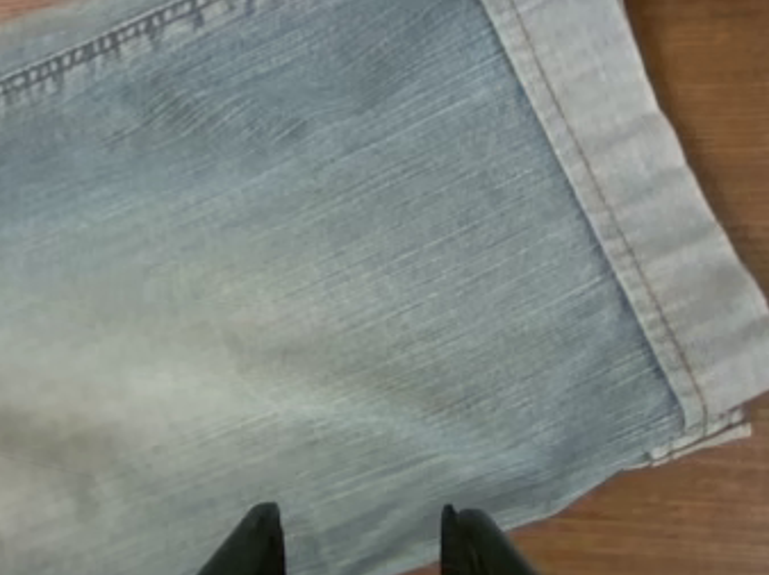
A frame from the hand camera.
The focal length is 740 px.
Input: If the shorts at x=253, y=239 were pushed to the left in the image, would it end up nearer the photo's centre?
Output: No
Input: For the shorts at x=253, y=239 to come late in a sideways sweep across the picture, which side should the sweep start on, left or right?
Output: Right
